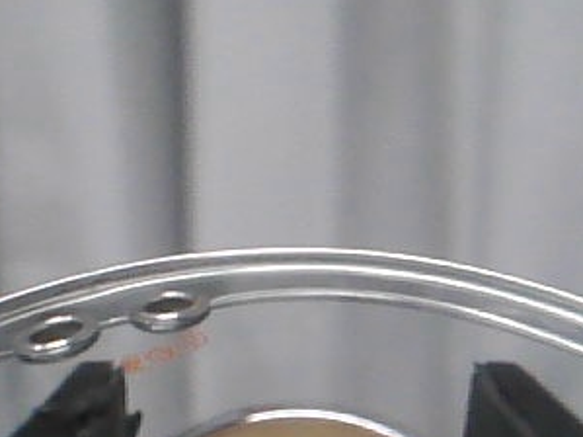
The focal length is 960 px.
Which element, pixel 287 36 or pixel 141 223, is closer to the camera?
pixel 287 36

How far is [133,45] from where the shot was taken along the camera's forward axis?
484 millimetres

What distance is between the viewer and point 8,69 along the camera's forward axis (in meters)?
0.501

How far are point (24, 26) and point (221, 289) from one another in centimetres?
28.3

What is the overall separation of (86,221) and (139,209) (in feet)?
0.092

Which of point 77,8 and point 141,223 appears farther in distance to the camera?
point 141,223

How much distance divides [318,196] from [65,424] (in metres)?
0.410

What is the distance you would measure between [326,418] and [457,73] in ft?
1.490

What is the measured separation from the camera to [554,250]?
0.540 metres

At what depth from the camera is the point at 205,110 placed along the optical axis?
0.498 m

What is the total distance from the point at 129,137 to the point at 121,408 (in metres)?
0.398

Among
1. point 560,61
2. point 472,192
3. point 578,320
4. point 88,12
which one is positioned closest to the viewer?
point 578,320

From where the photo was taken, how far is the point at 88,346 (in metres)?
0.229

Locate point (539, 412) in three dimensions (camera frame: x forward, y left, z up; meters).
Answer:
(0.098, -0.025, -0.020)

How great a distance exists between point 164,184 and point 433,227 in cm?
15.9

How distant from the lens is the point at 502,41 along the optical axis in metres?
0.513

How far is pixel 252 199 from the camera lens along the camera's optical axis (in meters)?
0.508

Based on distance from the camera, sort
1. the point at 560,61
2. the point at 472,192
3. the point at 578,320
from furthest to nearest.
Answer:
the point at 472,192 → the point at 560,61 → the point at 578,320

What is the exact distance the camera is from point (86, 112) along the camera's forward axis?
48.4 centimetres

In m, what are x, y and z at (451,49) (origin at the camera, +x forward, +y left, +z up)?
(0.530, -0.088, 0.093)

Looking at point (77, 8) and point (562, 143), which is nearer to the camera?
point (77, 8)

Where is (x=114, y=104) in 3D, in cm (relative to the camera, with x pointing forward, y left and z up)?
(48.2, 8.9, 5.7)

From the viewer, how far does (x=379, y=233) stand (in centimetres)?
53.3
